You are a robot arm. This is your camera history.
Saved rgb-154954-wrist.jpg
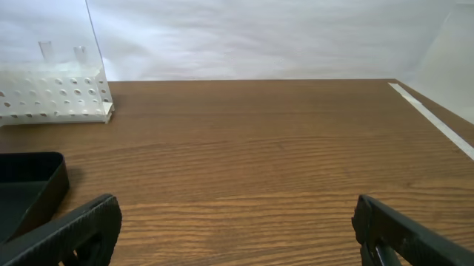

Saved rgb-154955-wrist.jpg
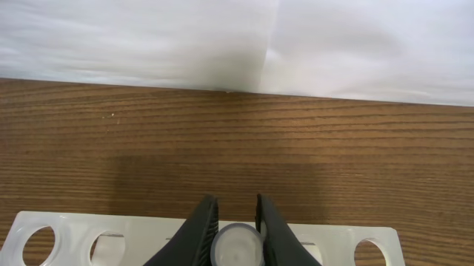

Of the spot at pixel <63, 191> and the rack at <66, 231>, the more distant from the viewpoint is the spot at pixel <63, 191>.
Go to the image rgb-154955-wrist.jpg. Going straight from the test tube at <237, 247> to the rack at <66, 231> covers 9.1 centimeters.
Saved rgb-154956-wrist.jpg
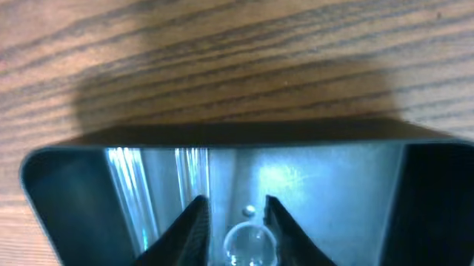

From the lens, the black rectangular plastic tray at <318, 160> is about 13.2 centimeters away.
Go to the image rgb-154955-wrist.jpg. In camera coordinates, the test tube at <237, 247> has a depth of 7.4 centimeters.
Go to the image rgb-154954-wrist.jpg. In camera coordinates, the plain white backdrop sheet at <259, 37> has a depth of 57.7 centimeters.
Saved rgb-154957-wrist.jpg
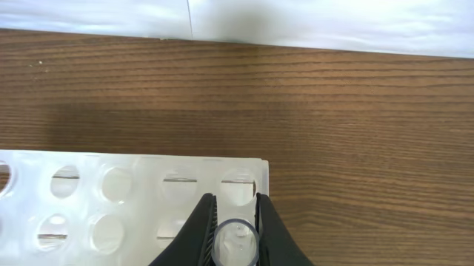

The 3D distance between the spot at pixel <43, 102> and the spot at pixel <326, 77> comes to 28.1 centimeters.
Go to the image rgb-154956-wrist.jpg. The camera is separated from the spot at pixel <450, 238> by 10.1 centimeters.
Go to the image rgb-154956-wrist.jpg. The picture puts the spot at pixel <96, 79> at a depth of 13.0 centimeters.
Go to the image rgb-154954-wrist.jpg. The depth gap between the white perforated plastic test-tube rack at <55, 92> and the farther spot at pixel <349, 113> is 12.1 centimeters.
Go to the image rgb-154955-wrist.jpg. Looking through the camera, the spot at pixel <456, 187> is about 22.5 centimeters away.
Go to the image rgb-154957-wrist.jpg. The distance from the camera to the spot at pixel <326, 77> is 25.4 centimeters.
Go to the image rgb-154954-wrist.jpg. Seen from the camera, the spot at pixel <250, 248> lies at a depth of 25.6 centimeters.
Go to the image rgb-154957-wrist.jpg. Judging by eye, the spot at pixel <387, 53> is 27.0 centimeters from the camera.
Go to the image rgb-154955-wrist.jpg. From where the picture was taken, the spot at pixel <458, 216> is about 21.3 centimeters away.
